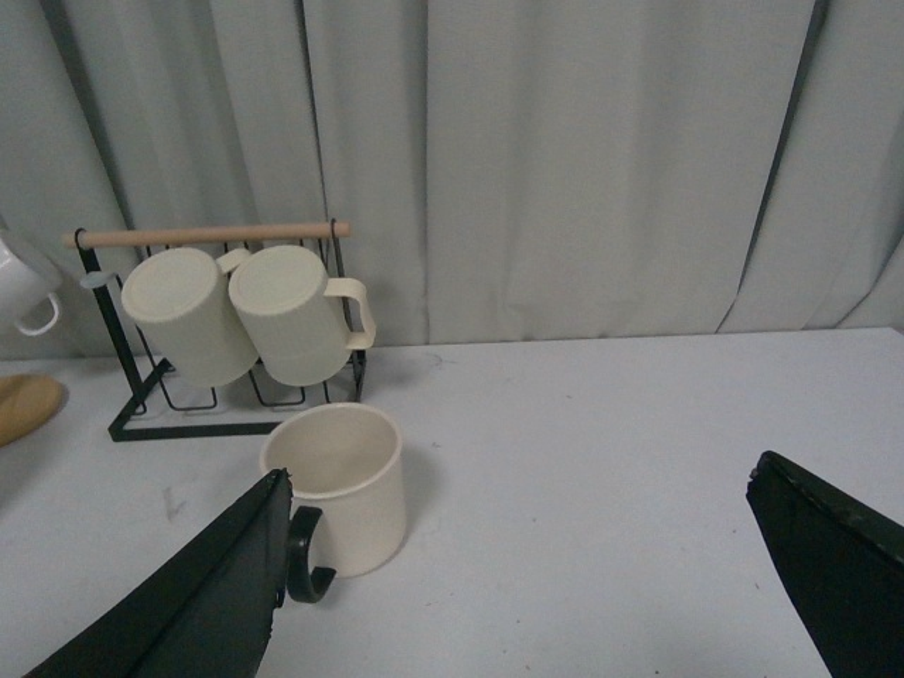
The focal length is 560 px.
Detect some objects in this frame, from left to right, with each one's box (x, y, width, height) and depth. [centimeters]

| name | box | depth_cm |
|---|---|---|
| white mug | [0, 232, 62, 104] | 47.5 |
| black metal mug rack | [66, 219, 300, 223] | 48.0 |
| white mug | [121, 247, 137, 140] | 41.4 |
| white mug | [229, 246, 147, 141] | 41.7 |
| white mug | [260, 403, 147, 175] | 43.5 |

